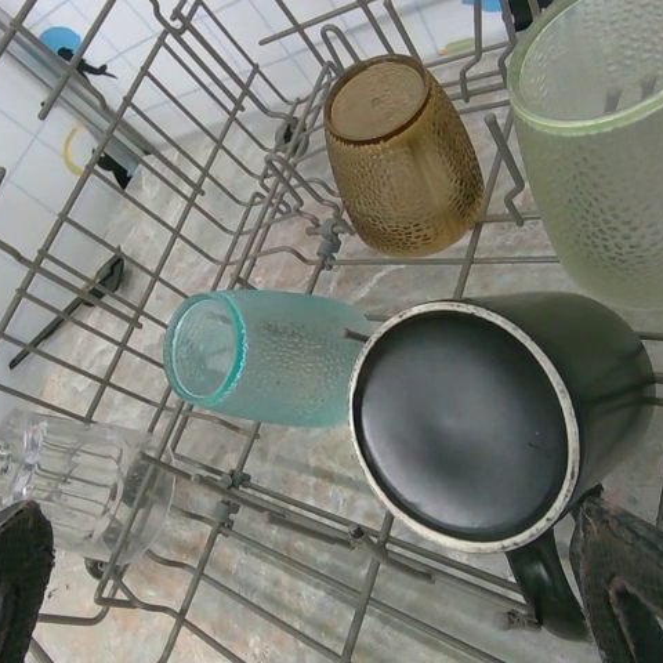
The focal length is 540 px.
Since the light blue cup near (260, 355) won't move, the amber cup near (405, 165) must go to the left in the image to meet it.
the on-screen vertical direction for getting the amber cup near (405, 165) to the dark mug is down
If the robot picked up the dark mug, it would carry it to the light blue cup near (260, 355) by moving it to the left in the frame.
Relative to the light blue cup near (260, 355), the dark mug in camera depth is closer.
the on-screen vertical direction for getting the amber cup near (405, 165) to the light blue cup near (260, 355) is down
